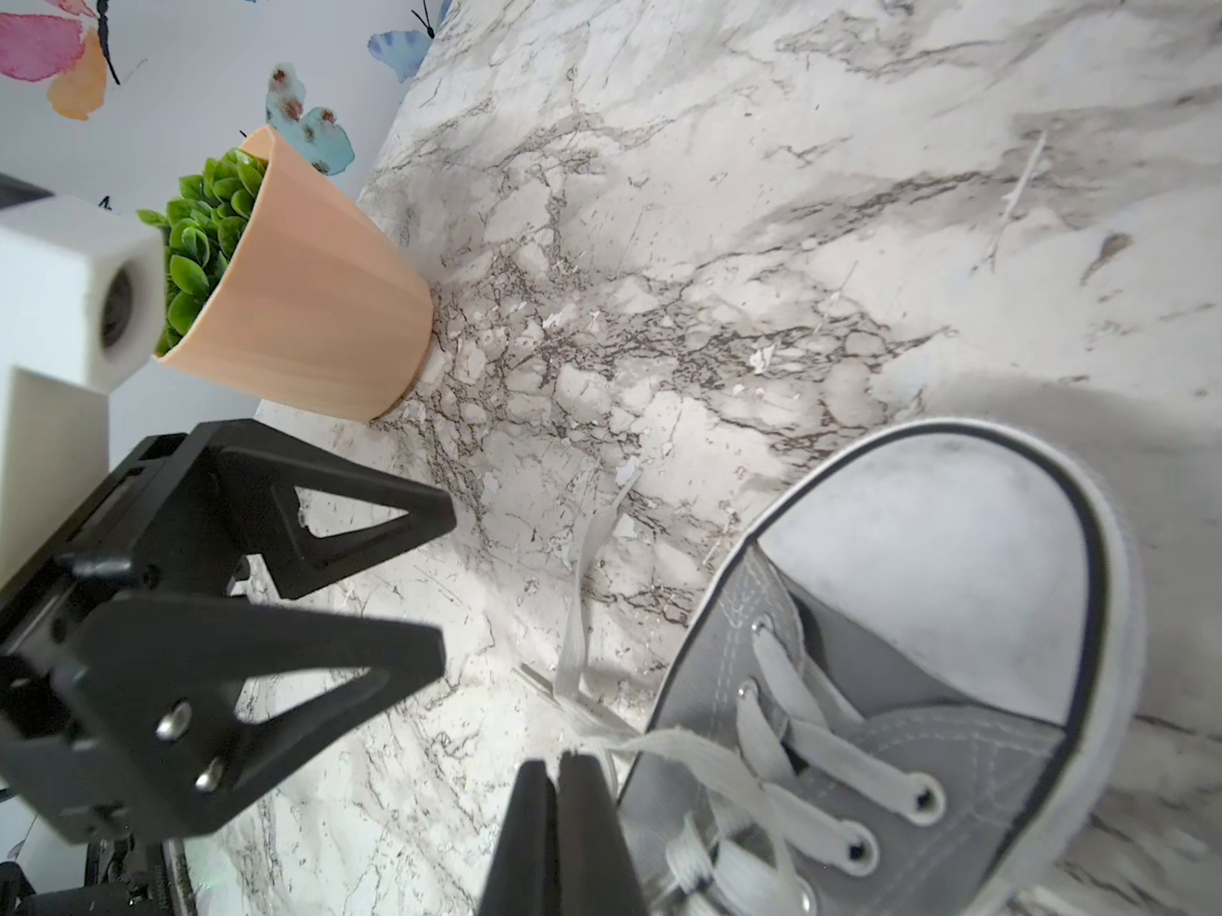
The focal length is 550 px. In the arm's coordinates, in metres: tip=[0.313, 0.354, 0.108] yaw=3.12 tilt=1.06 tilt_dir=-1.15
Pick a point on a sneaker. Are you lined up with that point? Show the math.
Sneaker: pixel (941, 675)
Going straight down, the gripper lands at: (682, 787)
Error right in the image: about 0.059 m
Error up in the image: about 0.021 m
Image right, in the arm's axes = (cos(yaw), sin(yaw)) = (cos(3.12), sin(3.12)) = (-1.000, 0.022)
Image up, in the arm's axes = (-sin(yaw), cos(yaw)) = (-0.022, -1.000)
Move = error right * image right + error up * image up = 0.059 * (-1.000, 0.022) + 0.021 * (-0.022, -1.000) = (-0.059, -0.020) m
Goal = tip + move = (0.313, 0.354) + (-0.059, -0.020) = (0.254, 0.334) m
Length of the move = sqrt((-0.059)^2 + (-0.020)^2) = 0.062 m
Lined up (within 0.02 m)? 0.062 >= 0.02, so no
